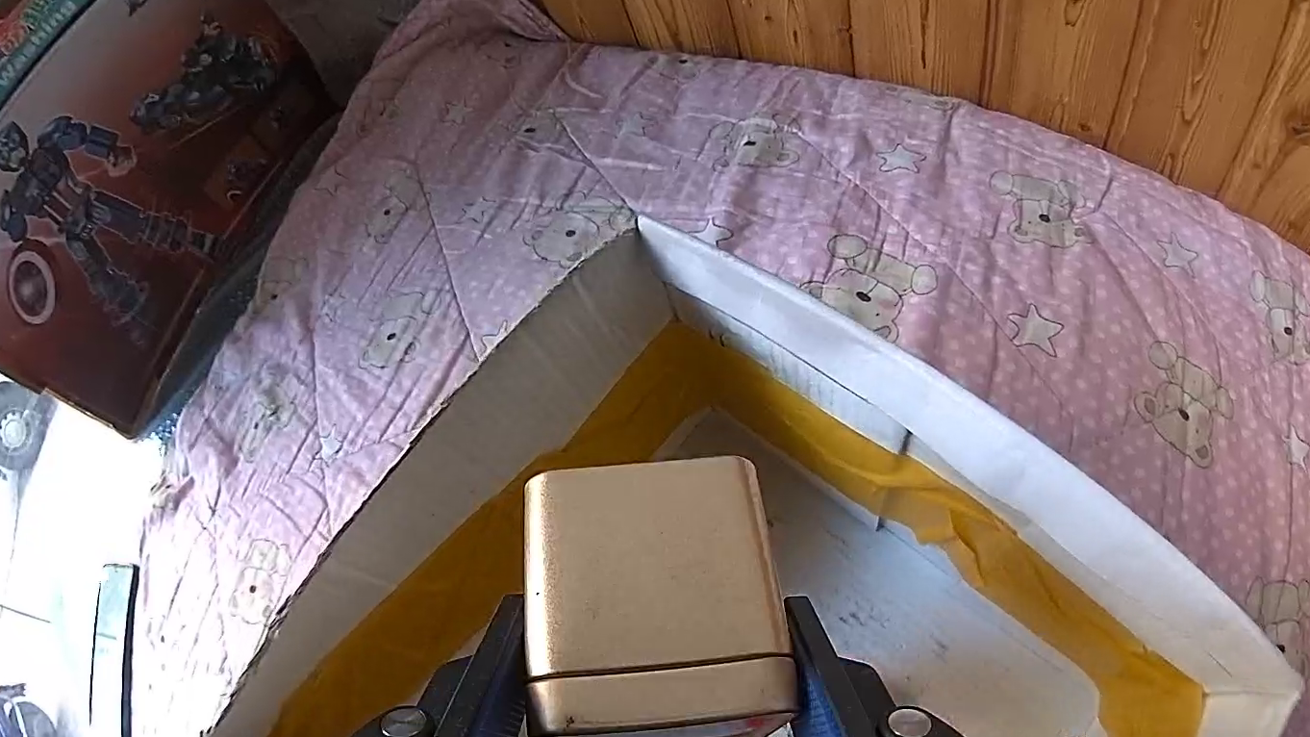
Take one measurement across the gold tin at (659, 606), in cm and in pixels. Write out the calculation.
Physical size ≈ 4.5 cm
Edge pixels: (524, 618), (783, 597)
Size in pixels = √((783 − 524)² + (618 − 597)²) = 260 px
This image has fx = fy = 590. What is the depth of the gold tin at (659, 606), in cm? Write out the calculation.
Distance from the camera = focal length × physical size ÷ size in pixels = 590 × 4.5 ÷ 260 = 10.2 cm
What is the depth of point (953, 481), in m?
0.143
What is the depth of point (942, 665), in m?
0.197
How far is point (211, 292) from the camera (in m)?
0.455
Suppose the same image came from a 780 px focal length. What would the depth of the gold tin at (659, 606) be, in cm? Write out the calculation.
Distance from the camera = focal length × physical size ÷ size in pixels = 780 × 4.5 ÷ 260 = 13.5 cm
